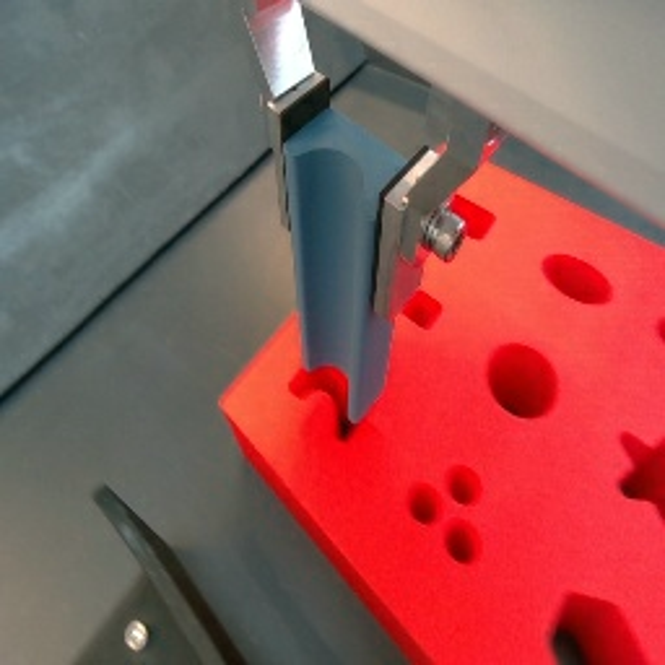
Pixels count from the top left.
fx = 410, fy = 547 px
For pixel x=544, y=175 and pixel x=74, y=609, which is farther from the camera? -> pixel x=544, y=175
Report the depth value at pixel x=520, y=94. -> 6.7 centimeters
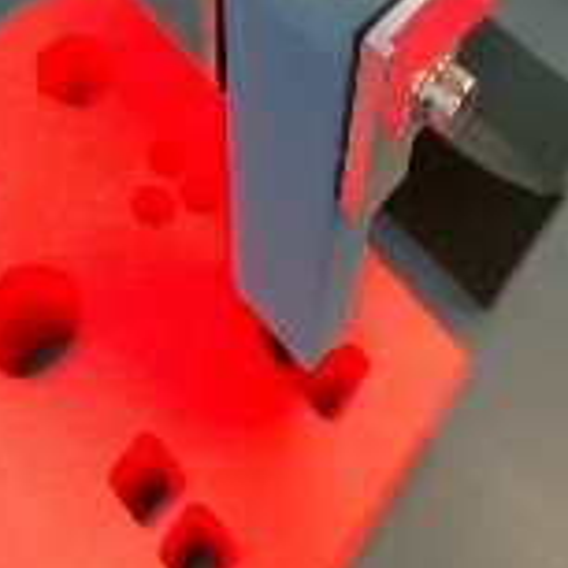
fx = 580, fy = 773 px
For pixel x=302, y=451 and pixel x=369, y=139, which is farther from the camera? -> pixel x=302, y=451
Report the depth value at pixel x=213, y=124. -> 25.1 centimeters
